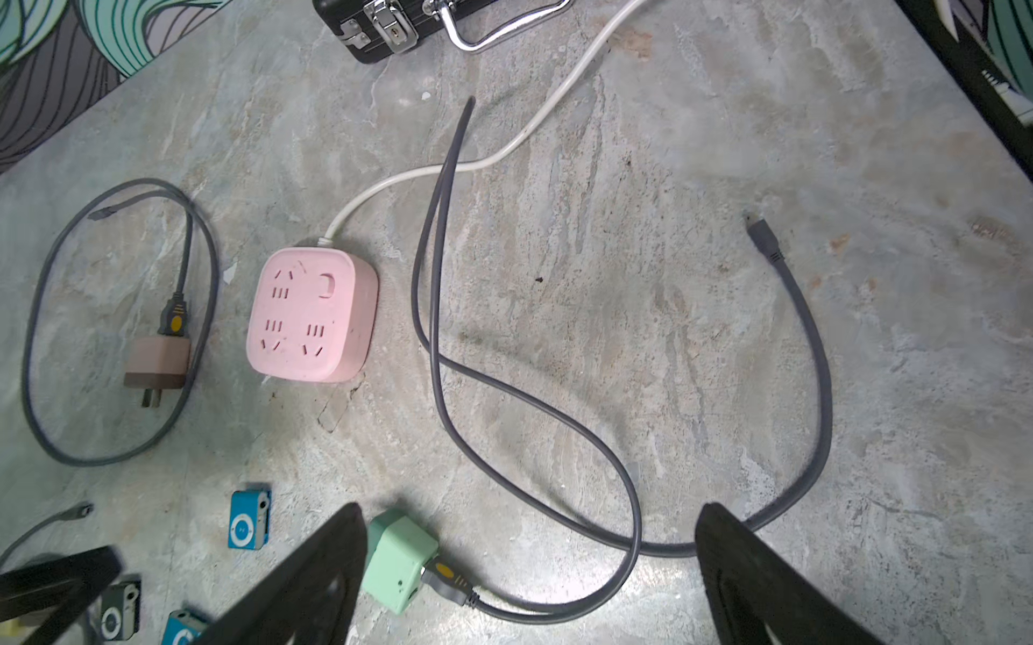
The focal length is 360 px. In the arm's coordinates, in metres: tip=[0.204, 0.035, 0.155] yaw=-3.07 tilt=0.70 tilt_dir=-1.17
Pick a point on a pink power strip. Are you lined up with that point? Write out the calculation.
Pink power strip: at (310, 328)
Where the gripper would land, going straight down: (587, 446)
Offset right in the image ≈ -0.211 m
Offset up in the image ≈ 0.077 m
Image right, in the arm's axes = (cos(yaw), sin(yaw)) = (cos(-3.07), sin(-3.07)) = (-0.997, -0.072)
Image up, in the arm's axes = (-sin(yaw), cos(yaw)) = (0.072, -0.997)
Move = offset right · image right + offset up · image up = -0.211 · (-0.997, -0.072) + 0.077 · (0.072, -0.997) = (0.216, -0.062) m
New position = tip + move = (0.204, 0.035) + (0.216, -0.062) = (0.420, -0.027) m
Distance to move = √(0.216² + (-0.062)²) = 0.225 m
Lined up (within 0.02 m)? 0.225 ≥ 0.02, so no
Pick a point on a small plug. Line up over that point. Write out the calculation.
Small plug: at (450, 583)
Where the gripper would land, going straight down: (587, 446)
Offset right in the image ≈ -0.089 m
Offset up in the image ≈ -0.082 m
Image right, in the arm's axes = (cos(yaw), sin(yaw)) = (cos(-3.07), sin(-3.07)) = (-0.997, -0.072)
Image up, in the arm's axes = (-sin(yaw), cos(yaw)) = (0.072, -0.997)
Move = offset right · image right + offset up · image up = -0.089 · (-0.997, -0.072) + (-0.082) · (0.072, -0.997) = (0.083, 0.088) m
New position = tip + move = (0.204, 0.035) + (0.083, 0.088) = (0.287, 0.123) m
Distance to move = √(0.083² + 0.088²) = 0.121 m
Lined up to begin with (within 0.02 m)? 0.121 ≥ 0.02, so no
